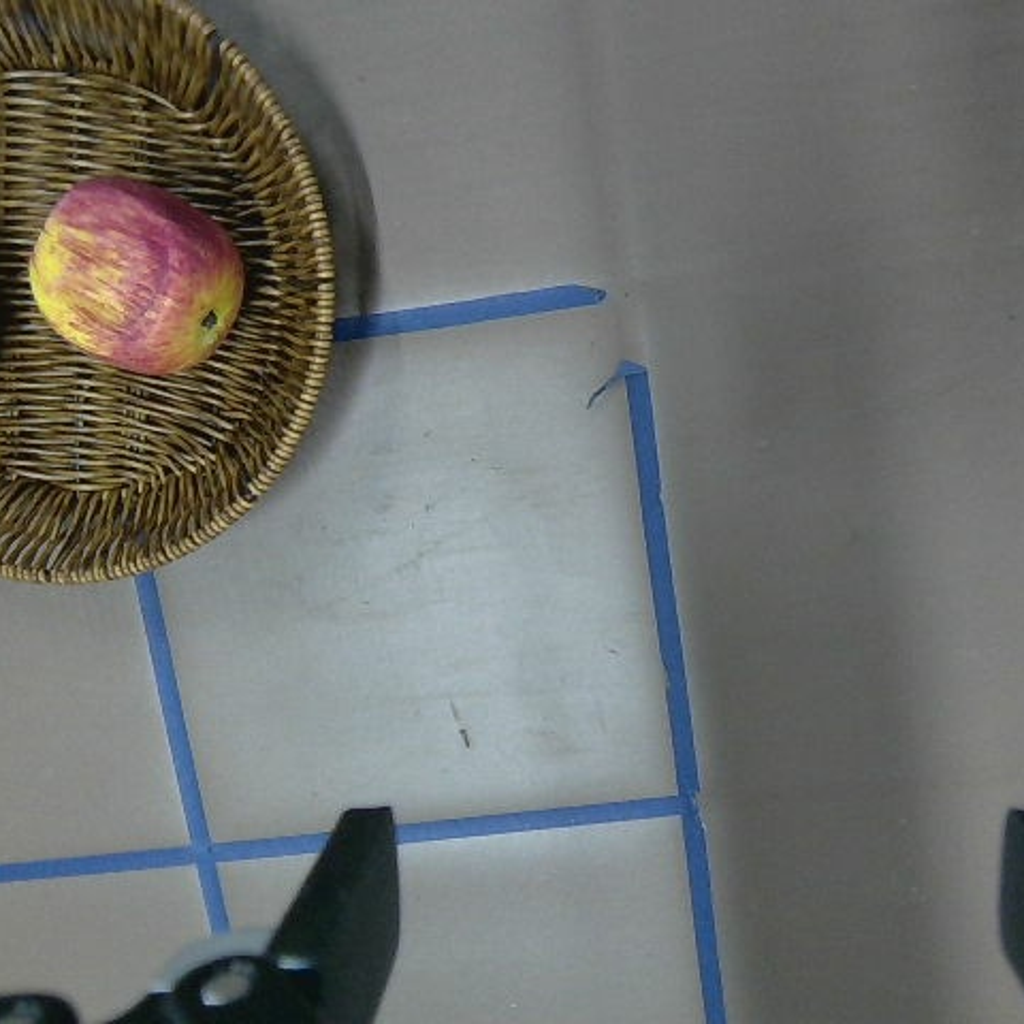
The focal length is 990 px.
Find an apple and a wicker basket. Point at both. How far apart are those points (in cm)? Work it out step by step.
Apple: pixel (137, 278), depth ≈ 36.5 cm
Wicker basket: pixel (67, 468), depth ≈ 44.8 cm
Difference in the image plane ≈ 9.7 cm
Depth difference = 44.8 - 36.5 = 8.3 cm
Distance = √(difference in the image plane² + depth difference²) = √(9.7² + 8.3²) = 12.8 cm
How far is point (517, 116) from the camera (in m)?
0.412
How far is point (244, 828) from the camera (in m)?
0.475
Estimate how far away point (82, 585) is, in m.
0.457
